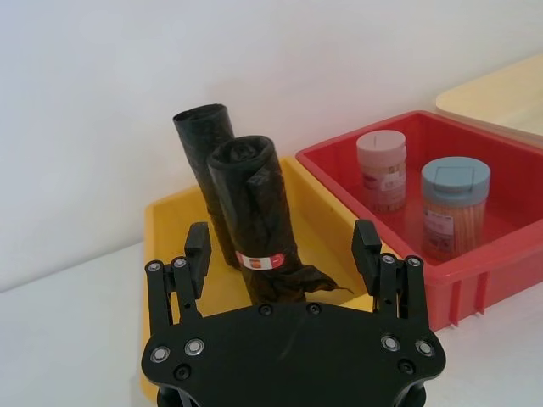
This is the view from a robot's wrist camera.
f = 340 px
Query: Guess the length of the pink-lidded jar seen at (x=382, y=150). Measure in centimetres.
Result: Roughly 9.3 cm at its longest.
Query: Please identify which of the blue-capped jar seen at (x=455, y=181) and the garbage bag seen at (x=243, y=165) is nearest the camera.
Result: The garbage bag, by the look of it.
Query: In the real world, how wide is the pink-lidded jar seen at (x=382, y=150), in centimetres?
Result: About 4.6 cm.
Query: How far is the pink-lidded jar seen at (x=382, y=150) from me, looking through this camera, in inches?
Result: Close to 13.7 in.
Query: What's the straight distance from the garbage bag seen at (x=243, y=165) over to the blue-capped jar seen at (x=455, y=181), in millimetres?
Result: Straight line: 187 mm.
